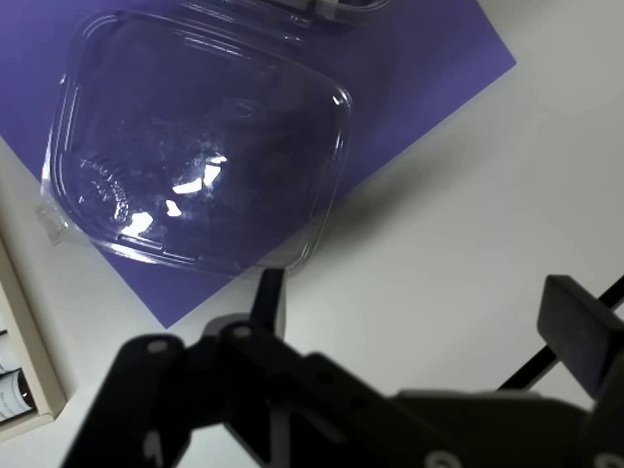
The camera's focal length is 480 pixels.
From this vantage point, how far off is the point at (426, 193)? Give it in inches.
14 in.

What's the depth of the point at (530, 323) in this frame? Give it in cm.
37 cm or so.

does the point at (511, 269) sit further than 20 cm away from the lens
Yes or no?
Yes.

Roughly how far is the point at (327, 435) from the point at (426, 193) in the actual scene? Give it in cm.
They're about 29 cm apart.

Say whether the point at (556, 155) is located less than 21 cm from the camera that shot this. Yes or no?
No.

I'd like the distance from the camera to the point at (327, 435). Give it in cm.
I'd estimate 8 cm.

